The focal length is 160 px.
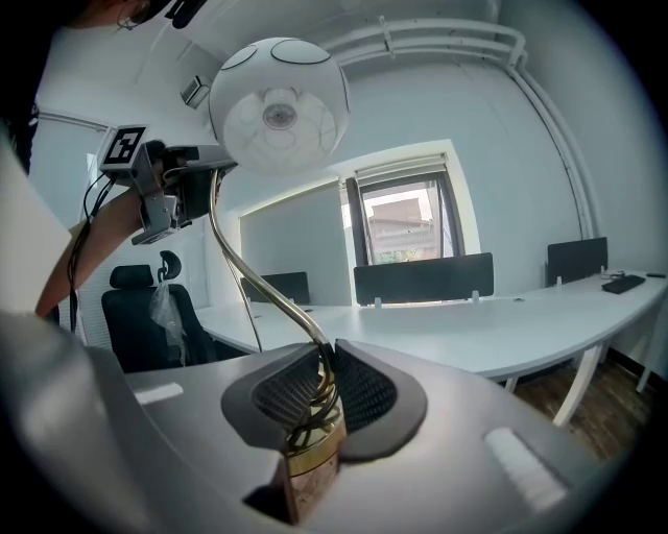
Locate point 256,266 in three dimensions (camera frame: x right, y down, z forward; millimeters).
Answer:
(-802, 33, 1538)

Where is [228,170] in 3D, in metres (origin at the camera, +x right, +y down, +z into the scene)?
(-0.163, -0.144, 0.196)

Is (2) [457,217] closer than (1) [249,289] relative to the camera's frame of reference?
Yes

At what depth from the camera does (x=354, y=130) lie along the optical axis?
3.133ft

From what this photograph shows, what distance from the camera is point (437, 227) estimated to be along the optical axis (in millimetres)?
1090

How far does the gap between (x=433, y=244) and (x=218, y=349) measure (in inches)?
64.10

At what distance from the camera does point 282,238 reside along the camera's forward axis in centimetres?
139.4

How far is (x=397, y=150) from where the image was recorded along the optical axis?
0.883 meters

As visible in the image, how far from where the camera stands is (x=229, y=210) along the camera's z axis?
4.963 ft

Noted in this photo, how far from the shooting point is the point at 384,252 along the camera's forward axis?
123.0cm

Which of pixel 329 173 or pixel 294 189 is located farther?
pixel 294 189

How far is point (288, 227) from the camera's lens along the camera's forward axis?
1.364 metres

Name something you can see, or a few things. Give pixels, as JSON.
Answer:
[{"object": "black office chair", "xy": [130, 312]}, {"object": "shade", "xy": [276, 105]}]

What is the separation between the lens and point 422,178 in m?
1.056

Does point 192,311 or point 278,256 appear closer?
point 192,311

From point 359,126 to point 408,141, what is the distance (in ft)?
1.261

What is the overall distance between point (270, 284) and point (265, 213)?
74.5 centimetres

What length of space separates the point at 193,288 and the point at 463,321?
196.6 cm
